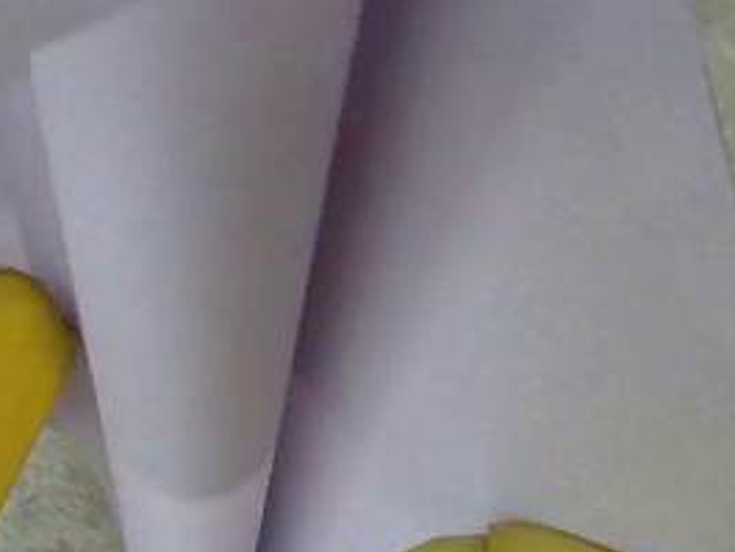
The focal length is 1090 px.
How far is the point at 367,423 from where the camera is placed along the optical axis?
4.00 inches

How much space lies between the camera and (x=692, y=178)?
0.07 m

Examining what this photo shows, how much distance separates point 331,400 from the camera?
10.4 centimetres

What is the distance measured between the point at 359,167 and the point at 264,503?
0.165ft

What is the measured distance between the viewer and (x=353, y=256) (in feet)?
0.30

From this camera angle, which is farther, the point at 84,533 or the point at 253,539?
the point at 84,533

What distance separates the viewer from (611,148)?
0.225 feet

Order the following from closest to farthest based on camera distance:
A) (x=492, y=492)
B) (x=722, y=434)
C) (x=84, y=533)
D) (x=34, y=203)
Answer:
(x=722, y=434) → (x=492, y=492) → (x=34, y=203) → (x=84, y=533)

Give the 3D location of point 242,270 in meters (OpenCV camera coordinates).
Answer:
(-0.010, -0.001, 0.094)

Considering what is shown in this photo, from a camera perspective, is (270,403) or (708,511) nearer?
(708,511)

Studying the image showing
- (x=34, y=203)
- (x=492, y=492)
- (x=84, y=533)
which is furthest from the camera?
(x=84, y=533)

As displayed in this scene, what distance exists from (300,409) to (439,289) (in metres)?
0.03

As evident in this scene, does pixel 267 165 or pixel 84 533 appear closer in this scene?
pixel 267 165

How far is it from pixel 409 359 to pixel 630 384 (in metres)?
0.02

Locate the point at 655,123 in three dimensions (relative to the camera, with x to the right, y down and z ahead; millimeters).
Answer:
(18, -9, 65)

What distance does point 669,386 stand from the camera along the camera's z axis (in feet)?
0.24

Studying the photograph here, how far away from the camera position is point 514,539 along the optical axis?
0.09 metres

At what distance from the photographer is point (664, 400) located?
74mm

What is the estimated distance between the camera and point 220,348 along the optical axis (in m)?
0.10

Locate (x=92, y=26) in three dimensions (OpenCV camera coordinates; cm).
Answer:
(-2.8, -2.5, 11.1)

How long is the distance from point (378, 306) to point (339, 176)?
0.01m

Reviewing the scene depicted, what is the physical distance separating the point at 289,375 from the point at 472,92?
4.3 centimetres
